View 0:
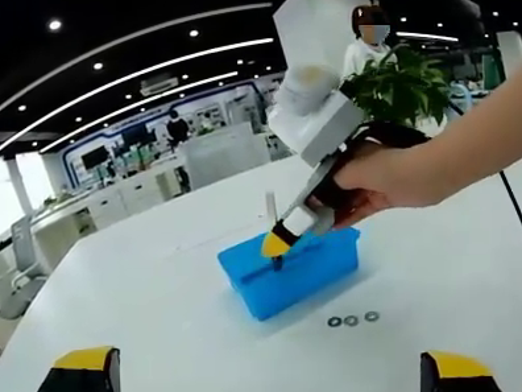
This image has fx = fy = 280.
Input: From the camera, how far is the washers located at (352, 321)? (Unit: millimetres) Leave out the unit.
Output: 265
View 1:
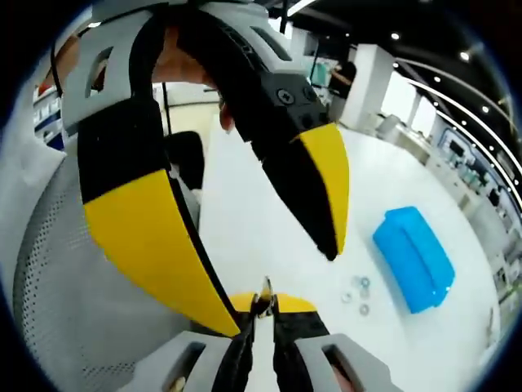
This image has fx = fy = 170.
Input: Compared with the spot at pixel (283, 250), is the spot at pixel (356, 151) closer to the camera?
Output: Nope.
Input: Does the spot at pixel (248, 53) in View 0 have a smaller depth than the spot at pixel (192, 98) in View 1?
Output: Nope.
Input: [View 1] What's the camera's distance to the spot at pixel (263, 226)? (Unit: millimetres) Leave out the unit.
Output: 234
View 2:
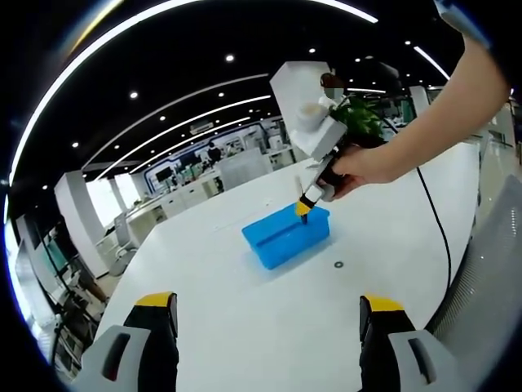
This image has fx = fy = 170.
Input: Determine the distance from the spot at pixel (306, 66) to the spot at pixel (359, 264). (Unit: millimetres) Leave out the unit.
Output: 3694
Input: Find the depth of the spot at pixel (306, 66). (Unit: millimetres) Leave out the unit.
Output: 2411
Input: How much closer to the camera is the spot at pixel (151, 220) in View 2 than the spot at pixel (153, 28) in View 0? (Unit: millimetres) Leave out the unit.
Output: 600
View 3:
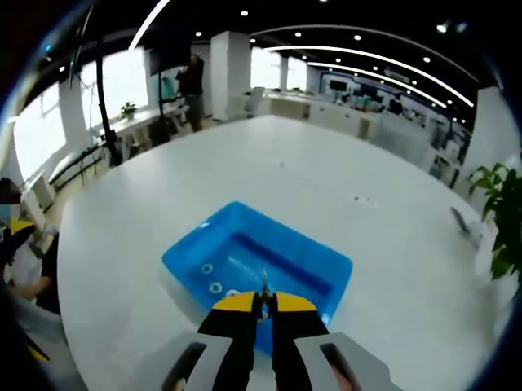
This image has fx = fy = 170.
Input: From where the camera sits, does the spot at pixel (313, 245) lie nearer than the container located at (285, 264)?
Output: Yep.
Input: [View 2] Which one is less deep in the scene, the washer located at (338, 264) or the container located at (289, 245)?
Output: washer
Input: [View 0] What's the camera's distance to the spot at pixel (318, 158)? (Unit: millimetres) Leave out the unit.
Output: 227
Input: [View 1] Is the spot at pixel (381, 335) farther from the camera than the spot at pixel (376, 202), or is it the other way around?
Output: spot at pixel (376, 202)
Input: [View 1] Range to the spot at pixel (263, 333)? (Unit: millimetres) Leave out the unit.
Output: 138
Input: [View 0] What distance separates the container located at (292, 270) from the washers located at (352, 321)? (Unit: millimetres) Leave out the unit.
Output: 89
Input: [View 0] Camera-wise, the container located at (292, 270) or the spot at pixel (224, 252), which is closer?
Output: container located at (292, 270)
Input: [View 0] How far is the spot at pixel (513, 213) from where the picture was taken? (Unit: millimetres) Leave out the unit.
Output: 325
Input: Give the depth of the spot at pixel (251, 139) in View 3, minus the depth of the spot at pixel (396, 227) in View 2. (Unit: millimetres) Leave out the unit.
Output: 289
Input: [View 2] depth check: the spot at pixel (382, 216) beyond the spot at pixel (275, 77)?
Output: Nope.
